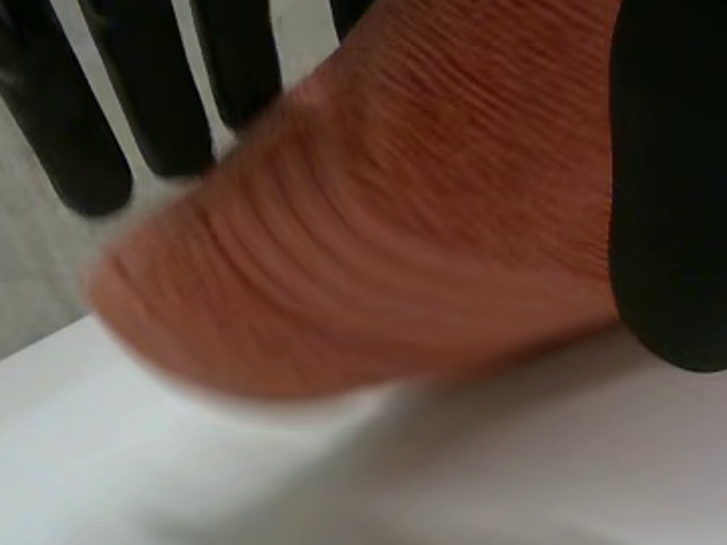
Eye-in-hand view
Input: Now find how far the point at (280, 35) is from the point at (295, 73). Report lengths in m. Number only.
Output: 0.032
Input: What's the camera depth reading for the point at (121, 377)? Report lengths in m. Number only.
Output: 0.354
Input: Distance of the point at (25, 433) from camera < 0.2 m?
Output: No
